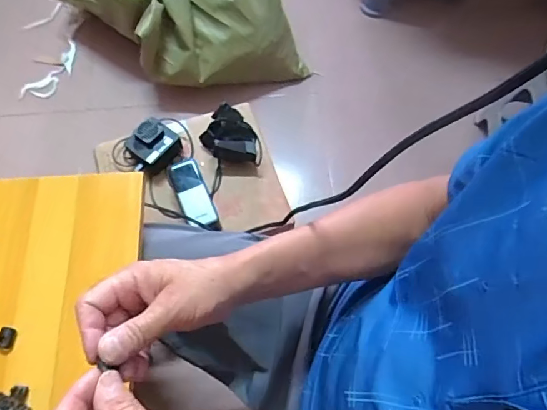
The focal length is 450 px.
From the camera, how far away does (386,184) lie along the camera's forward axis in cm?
121.7

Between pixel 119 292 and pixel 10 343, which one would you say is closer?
pixel 119 292

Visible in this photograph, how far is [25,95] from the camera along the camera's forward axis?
1.152 meters

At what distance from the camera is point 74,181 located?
532mm

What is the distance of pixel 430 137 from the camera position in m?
1.163

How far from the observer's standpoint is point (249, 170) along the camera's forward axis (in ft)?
2.729

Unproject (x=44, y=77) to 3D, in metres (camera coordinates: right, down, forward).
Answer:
(-0.592, -0.331, 1.171)

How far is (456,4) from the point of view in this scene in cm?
126.5

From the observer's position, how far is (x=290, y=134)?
115.6 cm

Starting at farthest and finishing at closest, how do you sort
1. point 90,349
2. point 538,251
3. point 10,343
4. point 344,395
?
1. point 10,343
2. point 344,395
3. point 90,349
4. point 538,251

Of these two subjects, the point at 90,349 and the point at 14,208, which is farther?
the point at 14,208

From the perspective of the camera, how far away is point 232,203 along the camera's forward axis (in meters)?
0.819

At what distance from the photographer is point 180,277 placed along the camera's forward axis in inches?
14.18

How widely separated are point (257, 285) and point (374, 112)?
90.2cm

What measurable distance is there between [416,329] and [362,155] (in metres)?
0.862

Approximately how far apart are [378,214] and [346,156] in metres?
0.777

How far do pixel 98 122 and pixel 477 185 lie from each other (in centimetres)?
106.5

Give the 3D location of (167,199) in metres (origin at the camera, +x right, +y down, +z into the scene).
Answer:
(-0.191, -0.011, 0.817)

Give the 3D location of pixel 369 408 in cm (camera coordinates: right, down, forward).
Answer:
(7.3, 15.5, 34.6)

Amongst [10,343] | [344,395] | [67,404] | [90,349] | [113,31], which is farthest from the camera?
[113,31]

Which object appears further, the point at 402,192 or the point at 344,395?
the point at 402,192

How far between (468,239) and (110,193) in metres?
0.398

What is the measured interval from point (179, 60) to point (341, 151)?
18.31 inches
